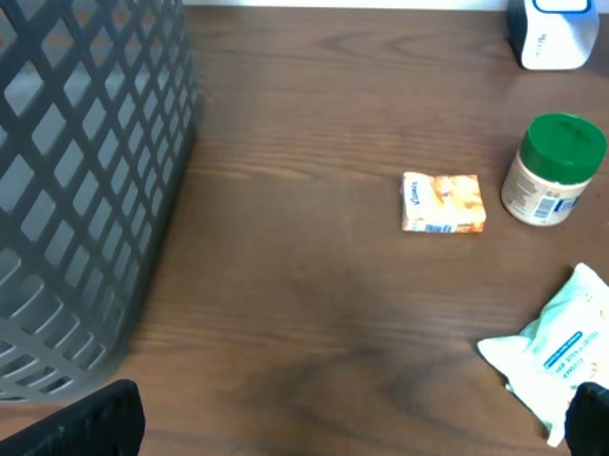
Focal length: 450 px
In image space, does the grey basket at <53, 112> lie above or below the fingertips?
In the shot, the grey basket at <53, 112> is above the fingertips.
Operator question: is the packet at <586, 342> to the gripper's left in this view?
No.
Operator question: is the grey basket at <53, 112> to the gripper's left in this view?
Yes.
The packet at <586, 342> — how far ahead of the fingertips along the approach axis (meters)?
The packet at <586, 342> lies ahead of the gripper tips, along the gripper axis, by 0.19 meters.
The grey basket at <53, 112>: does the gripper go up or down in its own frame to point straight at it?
For pointing at the grey basket at <53, 112>, the required vertical shift in the end effector's frame is up.
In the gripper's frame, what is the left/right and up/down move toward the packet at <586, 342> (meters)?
The alignment correction needed for the packet at <586, 342> in the end effector's frame is 0.17 meters to the right and 0.13 meters down.
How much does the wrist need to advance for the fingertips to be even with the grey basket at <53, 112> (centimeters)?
Moving straight along its axis, the tool tip reaches the level of the grey basket at <53, 112> after 15 centimeters.
